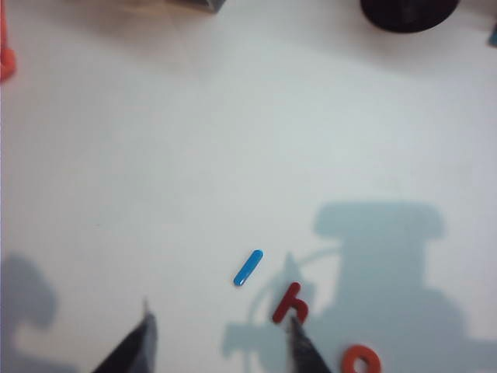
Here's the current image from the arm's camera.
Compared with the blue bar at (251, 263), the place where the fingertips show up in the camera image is lower.
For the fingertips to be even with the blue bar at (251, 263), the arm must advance 0.142 metres.
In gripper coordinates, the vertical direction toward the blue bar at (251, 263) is down.
